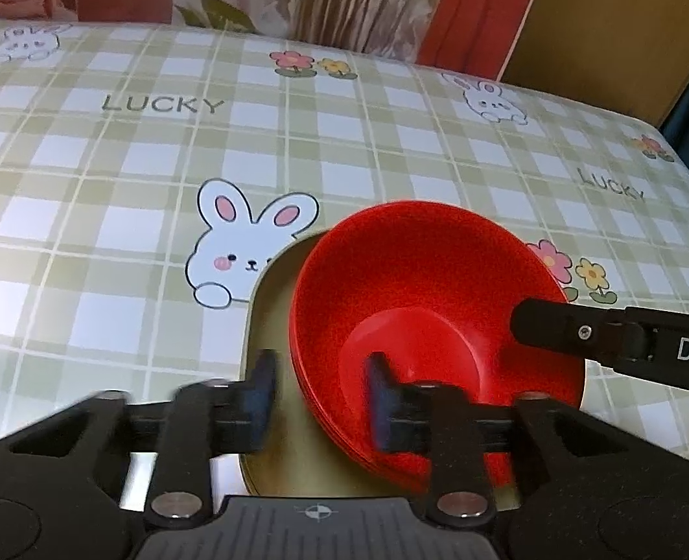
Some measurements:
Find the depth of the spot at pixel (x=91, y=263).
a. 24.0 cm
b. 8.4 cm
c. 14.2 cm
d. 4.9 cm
a
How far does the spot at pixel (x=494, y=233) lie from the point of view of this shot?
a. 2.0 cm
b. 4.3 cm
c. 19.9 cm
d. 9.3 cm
c
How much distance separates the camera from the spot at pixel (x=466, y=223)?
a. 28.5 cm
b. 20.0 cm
b
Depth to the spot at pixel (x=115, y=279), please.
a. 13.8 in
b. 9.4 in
b
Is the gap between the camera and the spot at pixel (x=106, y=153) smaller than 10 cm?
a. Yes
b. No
b
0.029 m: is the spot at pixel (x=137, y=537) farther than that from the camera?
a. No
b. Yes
b
